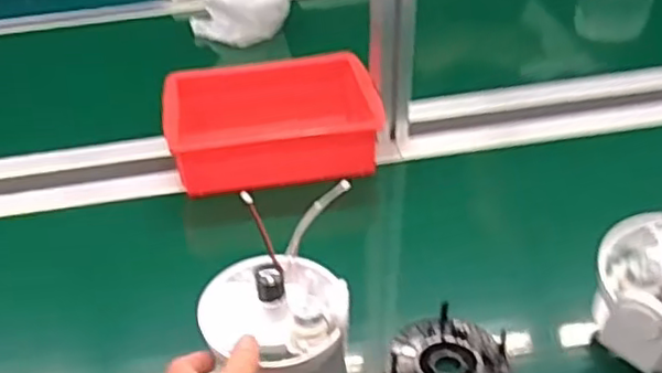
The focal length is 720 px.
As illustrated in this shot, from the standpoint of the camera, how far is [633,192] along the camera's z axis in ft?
5.611

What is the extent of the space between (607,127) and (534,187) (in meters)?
0.225

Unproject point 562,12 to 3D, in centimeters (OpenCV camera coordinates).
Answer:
(45.2, -33.9, 147.7)

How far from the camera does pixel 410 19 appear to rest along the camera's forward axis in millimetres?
806

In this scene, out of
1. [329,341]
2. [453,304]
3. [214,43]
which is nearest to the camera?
[329,341]

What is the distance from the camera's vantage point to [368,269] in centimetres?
107.9

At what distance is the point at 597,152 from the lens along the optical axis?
5.800 ft

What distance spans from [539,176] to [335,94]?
106.5 cm

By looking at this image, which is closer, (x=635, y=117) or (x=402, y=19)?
(x=402, y=19)

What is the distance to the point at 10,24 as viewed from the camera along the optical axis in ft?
4.092

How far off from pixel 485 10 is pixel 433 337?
3.611ft

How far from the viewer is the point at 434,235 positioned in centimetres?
196.5

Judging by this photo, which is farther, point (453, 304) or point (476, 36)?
point (453, 304)

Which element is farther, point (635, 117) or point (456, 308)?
point (456, 308)

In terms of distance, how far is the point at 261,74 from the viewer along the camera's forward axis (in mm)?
921

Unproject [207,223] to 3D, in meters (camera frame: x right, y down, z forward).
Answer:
(-0.151, 0.045, 0.872)

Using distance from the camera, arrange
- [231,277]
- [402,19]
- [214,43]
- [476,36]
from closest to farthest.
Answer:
[231,277] → [402,19] → [214,43] → [476,36]

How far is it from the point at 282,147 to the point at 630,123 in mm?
1147

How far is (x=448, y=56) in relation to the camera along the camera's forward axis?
1704mm

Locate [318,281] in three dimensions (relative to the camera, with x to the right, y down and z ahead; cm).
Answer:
(-1.1, 8.1, 61.2)

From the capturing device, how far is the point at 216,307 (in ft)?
1.902

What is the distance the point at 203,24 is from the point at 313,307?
0.719 m

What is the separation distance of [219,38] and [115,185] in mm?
301
